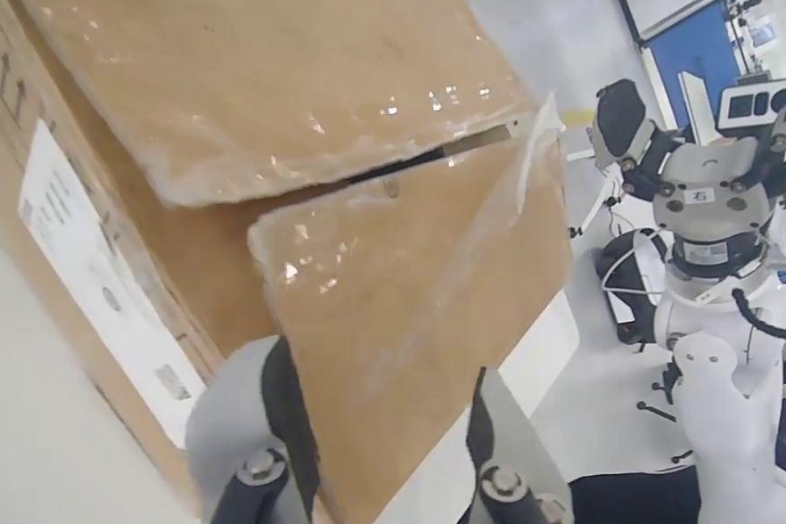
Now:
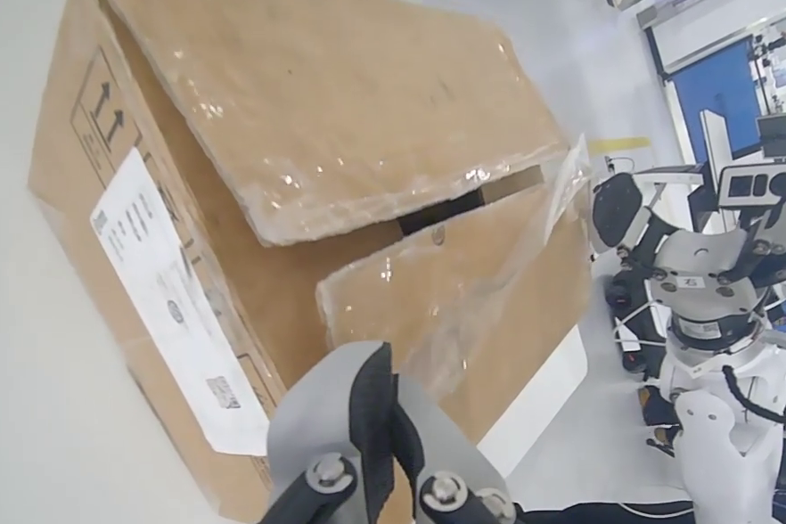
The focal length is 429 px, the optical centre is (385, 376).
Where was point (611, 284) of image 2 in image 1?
[601, 256]
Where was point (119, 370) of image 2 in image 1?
[75, 371]
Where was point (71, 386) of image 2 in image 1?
[24, 391]
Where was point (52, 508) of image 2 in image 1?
[13, 519]
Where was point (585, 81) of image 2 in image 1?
[560, 52]
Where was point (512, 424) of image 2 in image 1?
hidden
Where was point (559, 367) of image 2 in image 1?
[549, 335]
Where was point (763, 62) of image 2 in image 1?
[739, 22]
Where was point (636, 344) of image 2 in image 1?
[630, 315]
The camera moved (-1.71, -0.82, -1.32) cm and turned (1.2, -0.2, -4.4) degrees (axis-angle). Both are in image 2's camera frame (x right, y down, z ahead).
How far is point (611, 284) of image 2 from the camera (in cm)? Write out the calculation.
In image 1: (601, 256)
Lens distortion: small
With the camera's turn undone = (601, 256) rotated by (-1.2, 0.2, 4.4) degrees = (610, 282)
Disparity in y = 282 - 284 = -2 px, too small to triangulate
Estimated depth ≈ 269.3 cm
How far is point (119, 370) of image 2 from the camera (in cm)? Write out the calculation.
In image 1: (75, 371)
Lens distortion: too large to triangulate
Estimated depth ≈ 26.0 cm
